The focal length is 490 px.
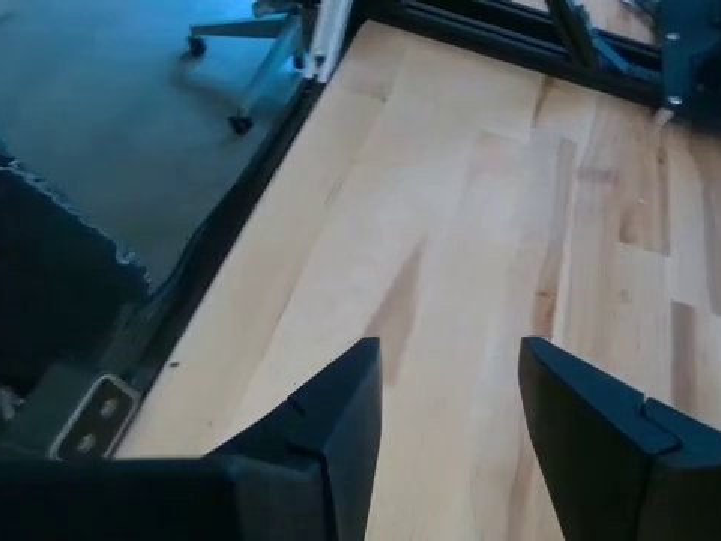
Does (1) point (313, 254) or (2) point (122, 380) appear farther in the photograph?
(1) point (313, 254)

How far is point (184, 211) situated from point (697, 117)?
1.160 meters

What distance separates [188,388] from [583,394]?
264mm

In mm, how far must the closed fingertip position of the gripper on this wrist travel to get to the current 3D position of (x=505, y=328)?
232

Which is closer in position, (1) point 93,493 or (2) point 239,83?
(1) point 93,493

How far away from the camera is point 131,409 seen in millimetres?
275

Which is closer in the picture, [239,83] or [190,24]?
[239,83]

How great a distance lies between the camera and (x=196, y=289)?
12.85 inches

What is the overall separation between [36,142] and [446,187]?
54.70 inches

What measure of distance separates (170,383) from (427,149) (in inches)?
10.22

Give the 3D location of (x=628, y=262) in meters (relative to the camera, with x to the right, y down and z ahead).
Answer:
(0.210, -0.007, 0.360)

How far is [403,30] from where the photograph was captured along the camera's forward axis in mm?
482

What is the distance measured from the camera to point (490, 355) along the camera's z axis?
0.315m

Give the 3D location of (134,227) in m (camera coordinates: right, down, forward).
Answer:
(-0.554, -0.106, 1.267)

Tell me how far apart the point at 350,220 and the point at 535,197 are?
0.153 meters

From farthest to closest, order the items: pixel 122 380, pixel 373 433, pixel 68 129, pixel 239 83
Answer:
pixel 239 83 > pixel 68 129 > pixel 122 380 > pixel 373 433

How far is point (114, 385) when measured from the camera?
0.255 meters

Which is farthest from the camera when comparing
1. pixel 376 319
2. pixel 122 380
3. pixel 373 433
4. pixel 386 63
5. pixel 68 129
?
pixel 68 129

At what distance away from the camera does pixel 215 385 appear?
0.974 feet

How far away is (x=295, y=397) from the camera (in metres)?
0.076

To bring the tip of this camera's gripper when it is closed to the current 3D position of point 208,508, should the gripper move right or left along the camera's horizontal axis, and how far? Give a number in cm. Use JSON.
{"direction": "left", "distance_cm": 3.4}

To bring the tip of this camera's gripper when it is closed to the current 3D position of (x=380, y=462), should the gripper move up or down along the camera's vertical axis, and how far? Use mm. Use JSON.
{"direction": "down", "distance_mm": 91}

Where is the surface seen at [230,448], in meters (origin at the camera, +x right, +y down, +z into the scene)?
(-0.016, 0.022, 0.063)

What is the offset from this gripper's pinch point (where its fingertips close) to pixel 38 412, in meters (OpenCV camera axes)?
(-0.166, 0.045, 0.126)

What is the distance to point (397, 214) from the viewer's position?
0.368m

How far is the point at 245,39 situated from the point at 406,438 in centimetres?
167.3

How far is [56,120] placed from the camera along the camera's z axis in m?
1.425
